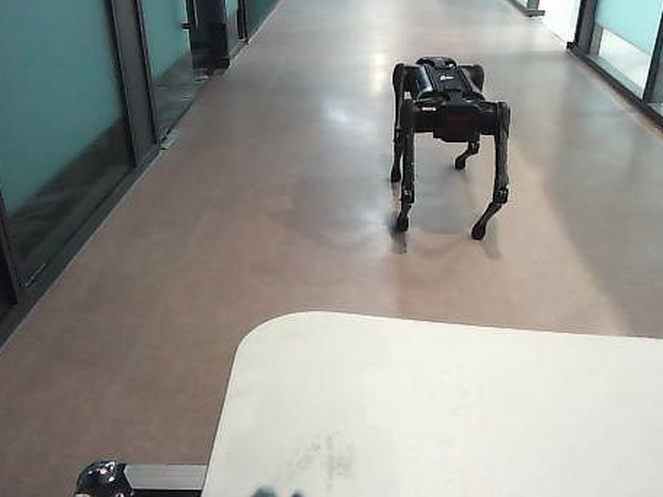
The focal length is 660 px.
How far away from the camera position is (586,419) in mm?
320

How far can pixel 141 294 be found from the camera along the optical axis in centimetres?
150.5

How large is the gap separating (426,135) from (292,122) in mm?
495

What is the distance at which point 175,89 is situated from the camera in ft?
7.727

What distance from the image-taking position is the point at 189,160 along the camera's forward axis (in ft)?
7.035

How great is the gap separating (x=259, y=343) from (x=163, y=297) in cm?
118.8

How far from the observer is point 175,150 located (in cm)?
220.9

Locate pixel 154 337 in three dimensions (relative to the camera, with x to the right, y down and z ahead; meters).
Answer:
(-0.365, 0.185, 1.370)

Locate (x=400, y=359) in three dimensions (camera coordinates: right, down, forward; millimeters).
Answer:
(37, 60, 353)

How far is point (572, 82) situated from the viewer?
292.3cm

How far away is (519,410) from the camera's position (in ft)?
1.060

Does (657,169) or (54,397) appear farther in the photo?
(657,169)

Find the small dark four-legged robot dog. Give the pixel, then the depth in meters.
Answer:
(448, 125), 1.652 meters

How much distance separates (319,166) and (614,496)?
190.9cm

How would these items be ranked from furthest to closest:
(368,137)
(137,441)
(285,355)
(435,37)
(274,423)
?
(435,37) → (368,137) → (137,441) → (285,355) → (274,423)

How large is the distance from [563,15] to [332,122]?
1.724 meters

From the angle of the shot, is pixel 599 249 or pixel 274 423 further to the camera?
pixel 599 249

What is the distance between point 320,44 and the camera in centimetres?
334.2
